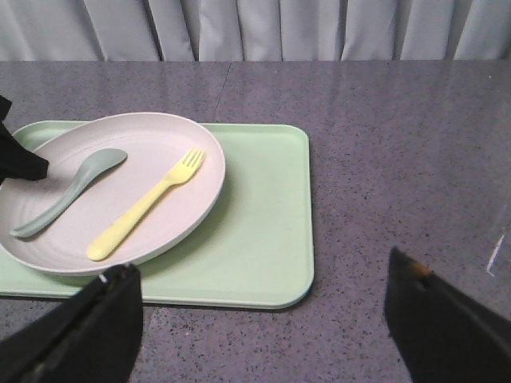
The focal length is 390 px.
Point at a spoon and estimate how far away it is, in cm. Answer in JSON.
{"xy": [68, 191], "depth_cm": 42.2}
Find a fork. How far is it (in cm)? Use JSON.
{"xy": [143, 206], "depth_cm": 40.2}
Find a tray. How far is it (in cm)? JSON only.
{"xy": [263, 239], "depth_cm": 36.7}
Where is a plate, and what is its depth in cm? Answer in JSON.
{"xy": [151, 159], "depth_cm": 46.7}
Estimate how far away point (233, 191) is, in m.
0.422
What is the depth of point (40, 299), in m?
0.328
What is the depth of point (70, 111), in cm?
58.2
